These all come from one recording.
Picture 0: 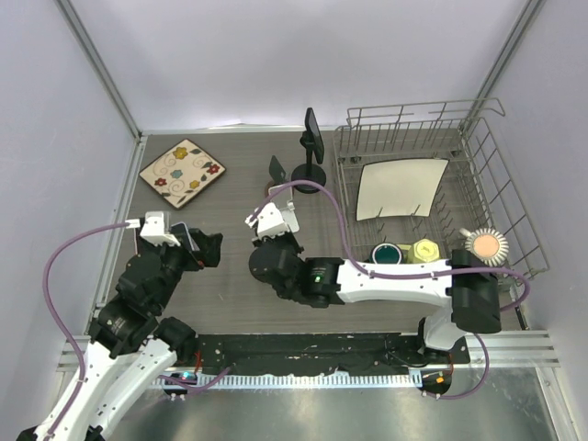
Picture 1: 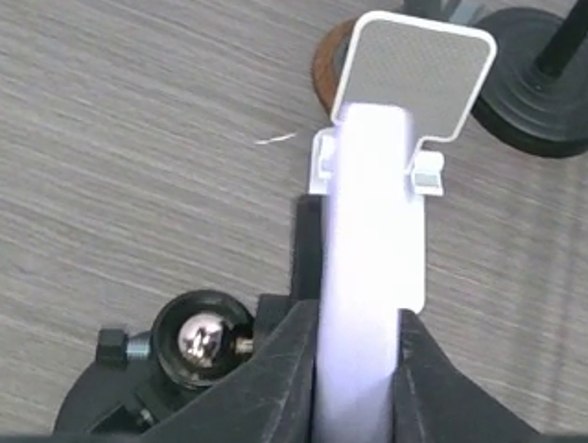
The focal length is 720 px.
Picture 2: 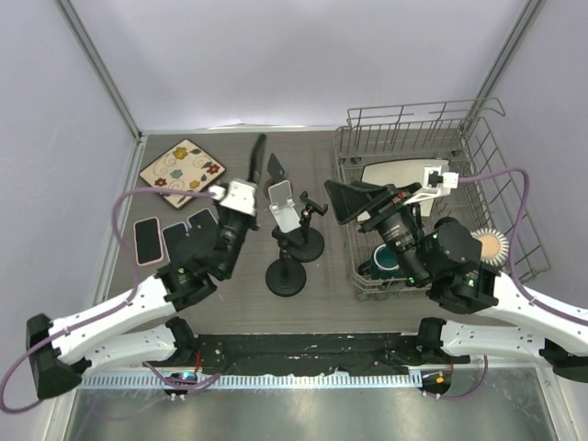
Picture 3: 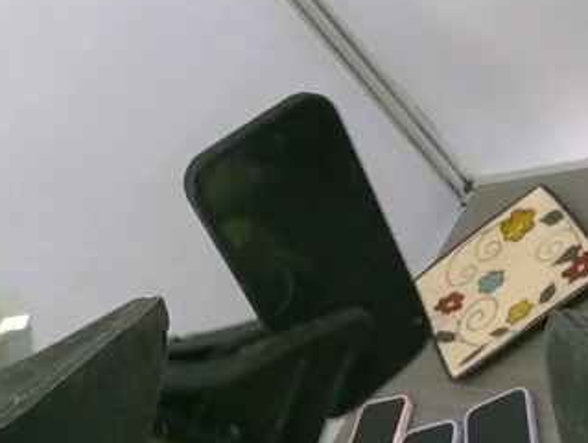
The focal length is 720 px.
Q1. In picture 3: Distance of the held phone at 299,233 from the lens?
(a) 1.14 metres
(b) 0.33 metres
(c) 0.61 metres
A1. (b)

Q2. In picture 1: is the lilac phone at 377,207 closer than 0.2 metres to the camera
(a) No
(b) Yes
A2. (b)

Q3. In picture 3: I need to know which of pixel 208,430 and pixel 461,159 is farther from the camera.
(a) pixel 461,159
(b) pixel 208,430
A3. (a)

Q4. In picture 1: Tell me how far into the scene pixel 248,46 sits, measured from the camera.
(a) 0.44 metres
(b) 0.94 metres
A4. (a)

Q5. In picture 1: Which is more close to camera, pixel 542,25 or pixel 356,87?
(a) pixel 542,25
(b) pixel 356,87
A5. (b)

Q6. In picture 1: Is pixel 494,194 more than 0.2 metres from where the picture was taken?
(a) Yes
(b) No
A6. (a)

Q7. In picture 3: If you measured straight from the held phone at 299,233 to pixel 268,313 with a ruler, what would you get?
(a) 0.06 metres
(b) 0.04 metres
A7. (b)

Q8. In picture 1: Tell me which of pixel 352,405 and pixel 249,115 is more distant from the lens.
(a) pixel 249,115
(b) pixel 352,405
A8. (a)

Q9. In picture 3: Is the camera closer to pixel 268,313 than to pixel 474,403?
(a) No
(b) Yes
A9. (b)

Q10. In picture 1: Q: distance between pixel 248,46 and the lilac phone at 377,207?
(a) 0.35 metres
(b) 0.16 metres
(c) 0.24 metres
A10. (a)

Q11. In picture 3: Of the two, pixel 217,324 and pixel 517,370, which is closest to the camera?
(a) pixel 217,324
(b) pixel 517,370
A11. (b)

